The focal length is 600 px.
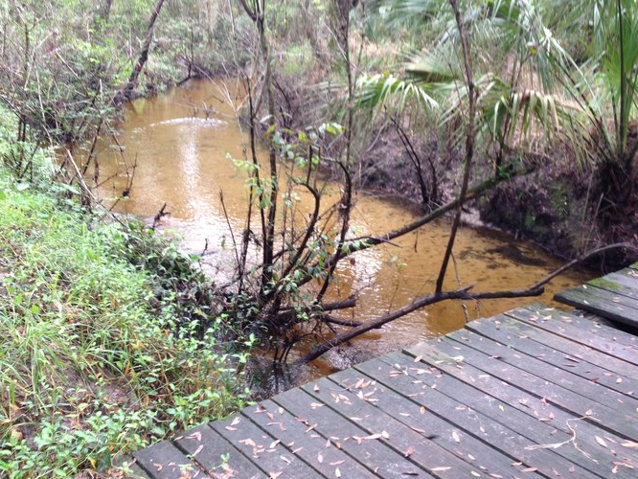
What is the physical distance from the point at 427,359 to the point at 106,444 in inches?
67.3

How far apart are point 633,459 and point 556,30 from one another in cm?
424

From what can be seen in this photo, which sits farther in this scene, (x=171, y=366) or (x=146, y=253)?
(x=146, y=253)

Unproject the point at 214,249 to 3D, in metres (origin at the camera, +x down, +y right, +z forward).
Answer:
(0.11, -1.18, 6.68)

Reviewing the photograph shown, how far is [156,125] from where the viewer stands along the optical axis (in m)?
12.8

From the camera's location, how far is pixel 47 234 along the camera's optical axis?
13.7 feet

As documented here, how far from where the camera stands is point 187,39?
370 inches

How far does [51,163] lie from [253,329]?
295 centimetres

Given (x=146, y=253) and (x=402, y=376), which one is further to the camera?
(x=146, y=253)

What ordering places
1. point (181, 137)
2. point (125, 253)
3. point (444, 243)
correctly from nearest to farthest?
point (125, 253) < point (444, 243) < point (181, 137)

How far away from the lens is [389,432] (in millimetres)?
2614

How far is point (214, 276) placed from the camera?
564 cm

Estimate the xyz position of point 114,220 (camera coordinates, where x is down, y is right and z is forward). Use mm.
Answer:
(-177, -1941, 5607)

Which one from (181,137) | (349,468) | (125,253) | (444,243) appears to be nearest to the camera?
(349,468)

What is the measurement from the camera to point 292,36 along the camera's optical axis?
6.62 meters

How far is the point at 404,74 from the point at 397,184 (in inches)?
165

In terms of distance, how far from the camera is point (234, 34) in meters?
5.21

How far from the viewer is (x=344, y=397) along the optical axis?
2.89 metres

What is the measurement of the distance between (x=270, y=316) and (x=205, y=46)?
5619 mm

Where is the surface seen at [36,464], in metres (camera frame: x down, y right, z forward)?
(0.90, -1.14, 2.36)

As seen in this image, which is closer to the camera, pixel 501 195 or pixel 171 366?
pixel 171 366

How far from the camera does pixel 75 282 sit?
146 inches

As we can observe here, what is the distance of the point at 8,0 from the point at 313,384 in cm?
595
